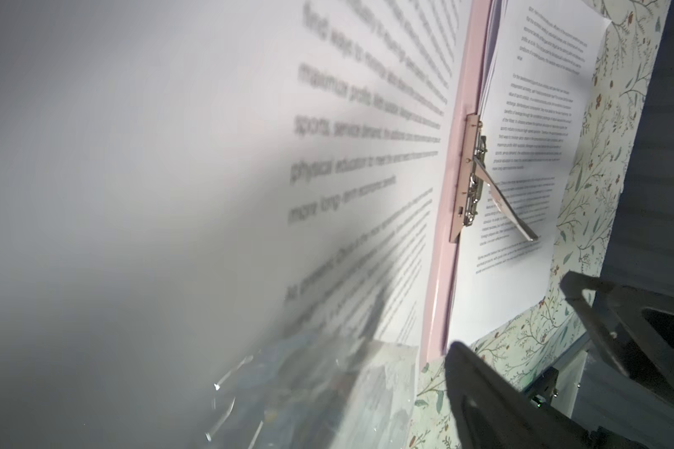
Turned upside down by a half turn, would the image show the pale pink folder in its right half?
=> no
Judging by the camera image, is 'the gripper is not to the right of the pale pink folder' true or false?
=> true
